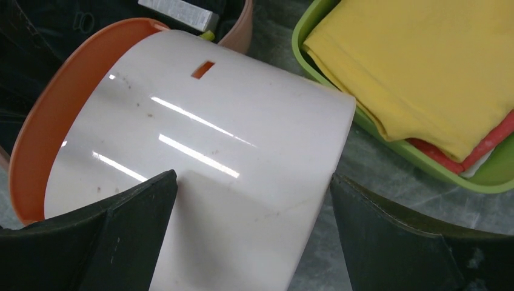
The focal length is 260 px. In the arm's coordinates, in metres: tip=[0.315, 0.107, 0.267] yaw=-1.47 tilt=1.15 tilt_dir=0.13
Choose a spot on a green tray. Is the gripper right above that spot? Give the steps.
Green tray: at (491, 181)
Where the gripper would land: (251, 177)
Error right in the picture: about 0.283 m
Error up in the picture: about 0.023 m
Picture right, in the arm's axes = (cos(yaw), sin(yaw)) = (cos(-1.47), sin(-1.47)) = (0.101, -0.995)
Picture up, in the arm's axes = (-sin(yaw), cos(yaw)) = (0.995, 0.101)
Move = error right * picture right + error up * picture up = 0.283 * (0.101, -0.995) + 0.023 * (0.995, 0.101) = (0.051, -0.279) m
Target = tip + move = (0.315, 0.107) + (0.051, -0.279) = (0.366, -0.172) m
Distance to move = sqrt(0.051^2 + (-0.279)^2) = 0.284 m
Lined up (within 0.02 m)? 0.284 >= 0.02, so no
